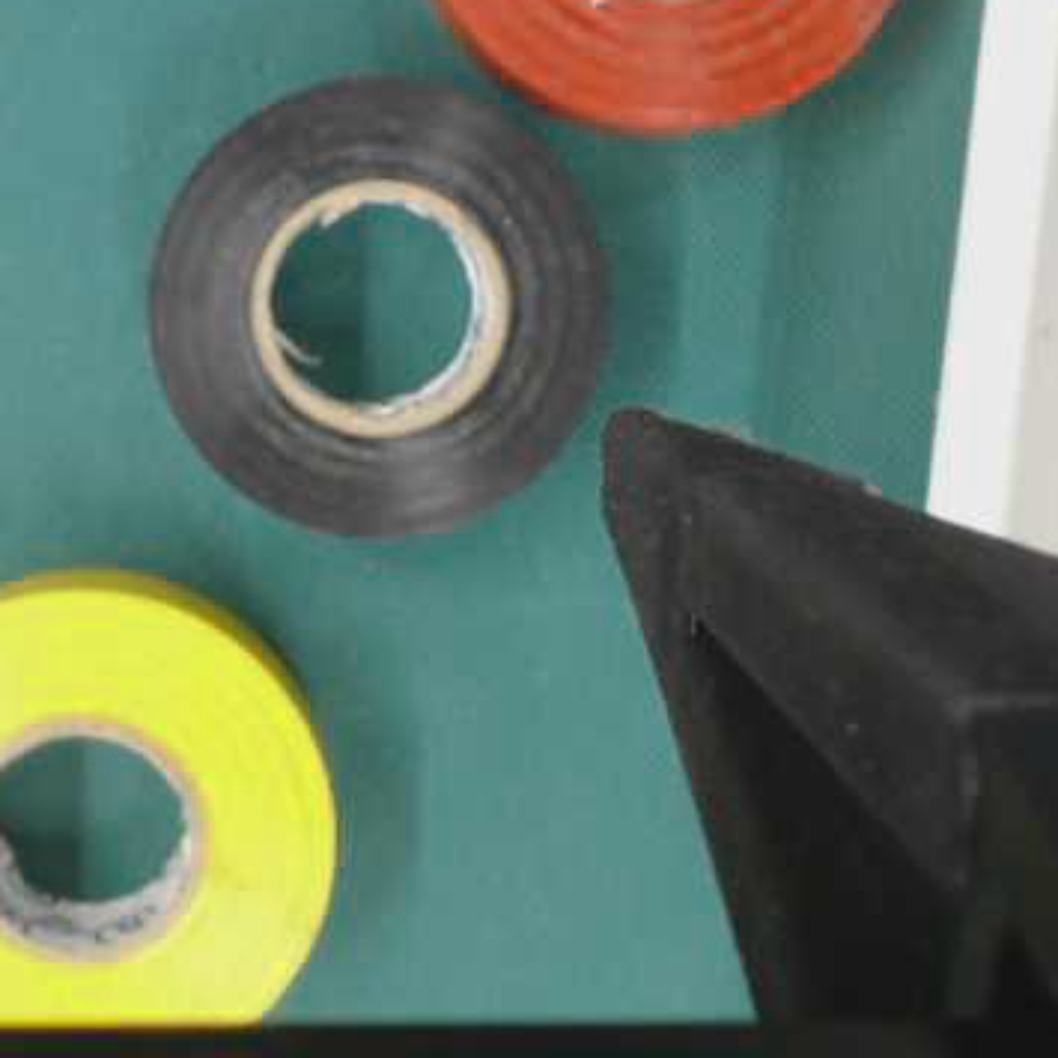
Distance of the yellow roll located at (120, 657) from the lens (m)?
The depth is 0.276 m.
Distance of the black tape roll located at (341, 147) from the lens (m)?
The depth is 0.269 m.
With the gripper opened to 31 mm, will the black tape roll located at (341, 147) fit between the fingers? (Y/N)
N
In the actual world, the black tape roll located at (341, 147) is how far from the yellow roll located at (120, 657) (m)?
I'd say 0.079 m.
